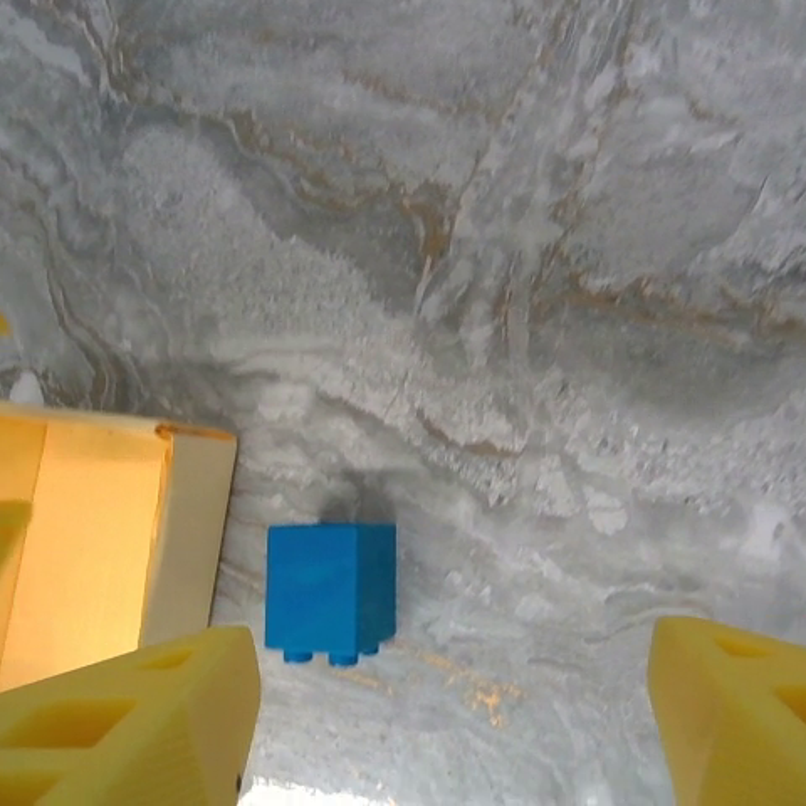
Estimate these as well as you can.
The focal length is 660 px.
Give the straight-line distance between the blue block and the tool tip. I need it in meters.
0.114 meters.
